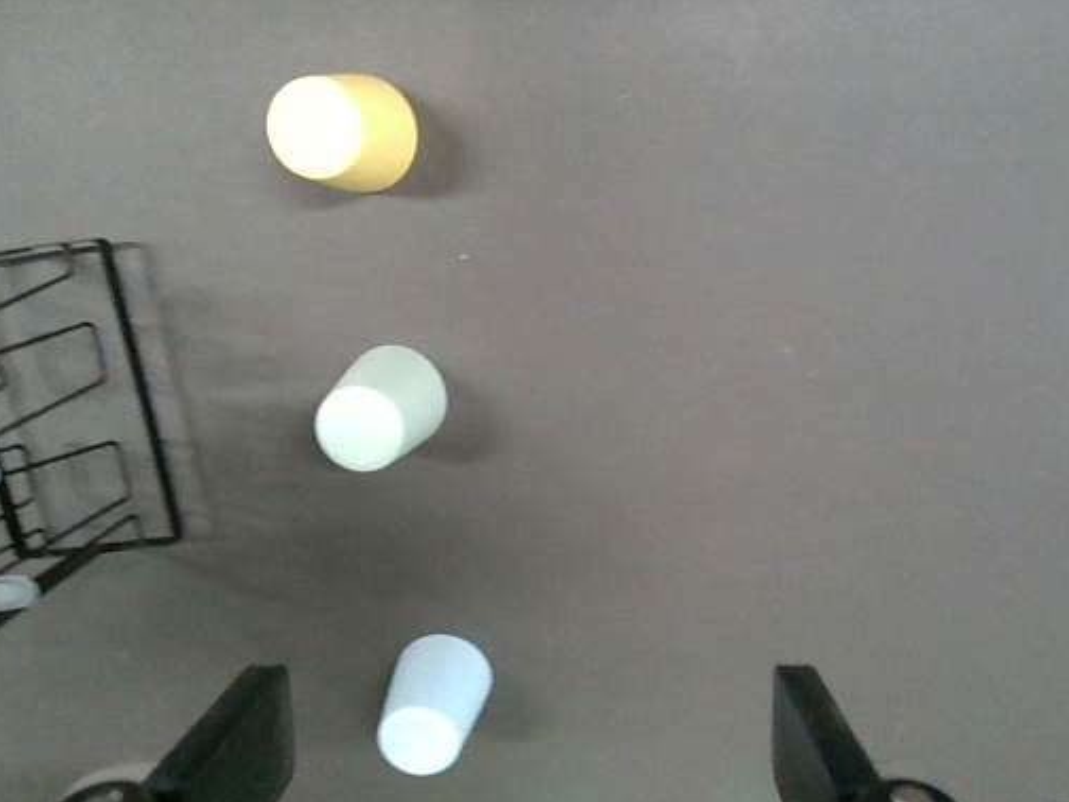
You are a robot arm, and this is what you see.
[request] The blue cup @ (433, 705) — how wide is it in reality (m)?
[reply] Looks like 0.071 meters.
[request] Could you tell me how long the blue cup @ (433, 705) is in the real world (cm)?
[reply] Looks like 10.4 centimeters.
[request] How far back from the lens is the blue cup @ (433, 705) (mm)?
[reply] It's 575 millimeters away.
